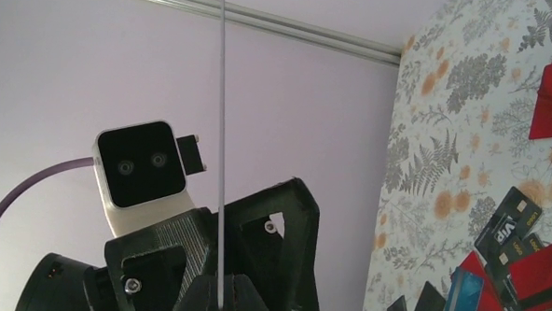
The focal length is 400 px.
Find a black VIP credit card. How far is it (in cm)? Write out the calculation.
Location: (517, 213)
Edge pixels: (485, 258), (528, 198)
Size in pixels = √((528 - 485)² + (258 - 198)²) = 74 px
True size ≈ 8.2 cm
Distance from the camera = focal length × true size / size in pixels = 400 × 8.2 / 74 = 44.3 cm
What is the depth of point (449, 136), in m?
0.589
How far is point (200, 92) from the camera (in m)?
0.829
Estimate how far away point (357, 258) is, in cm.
77.9
